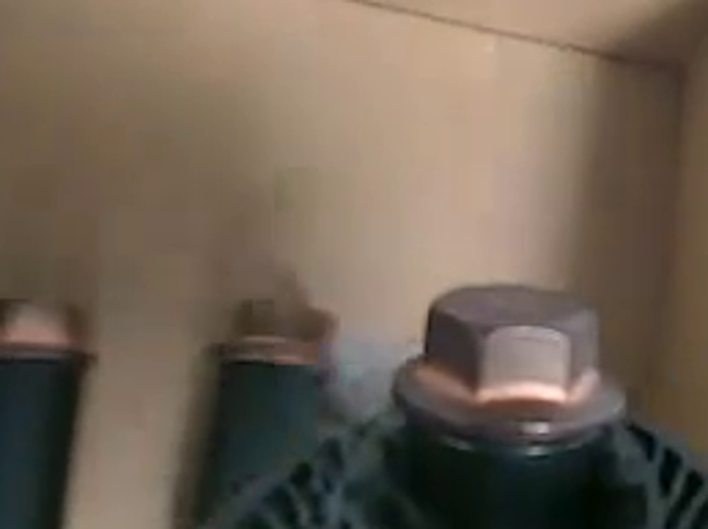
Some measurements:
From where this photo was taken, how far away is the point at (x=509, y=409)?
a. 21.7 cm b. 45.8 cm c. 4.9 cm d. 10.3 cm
d. 10.3 cm
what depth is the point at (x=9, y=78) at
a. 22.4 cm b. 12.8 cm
a. 22.4 cm
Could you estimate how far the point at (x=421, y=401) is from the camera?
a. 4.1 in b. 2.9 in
a. 4.1 in
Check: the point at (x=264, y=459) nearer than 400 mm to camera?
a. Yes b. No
a. Yes
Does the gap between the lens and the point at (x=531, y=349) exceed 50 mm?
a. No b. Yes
b. Yes
